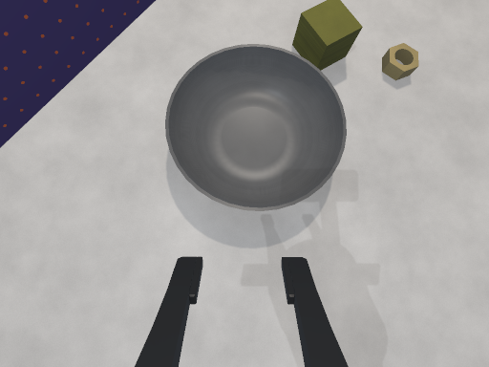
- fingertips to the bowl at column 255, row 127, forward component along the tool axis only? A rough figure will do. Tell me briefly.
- 213 millimeters more.
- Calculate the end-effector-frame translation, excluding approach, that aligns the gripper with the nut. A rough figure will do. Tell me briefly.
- Roughly 182 millimeters right and 54 millimeters up.
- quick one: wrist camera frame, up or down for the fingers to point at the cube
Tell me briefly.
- Shift up, then it points at the cube.
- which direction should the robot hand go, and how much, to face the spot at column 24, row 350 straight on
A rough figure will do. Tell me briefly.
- 187 millimeters left and 165 millimeters down, roughly.
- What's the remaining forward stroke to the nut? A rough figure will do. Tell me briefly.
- About 274 millimeters along the axis.
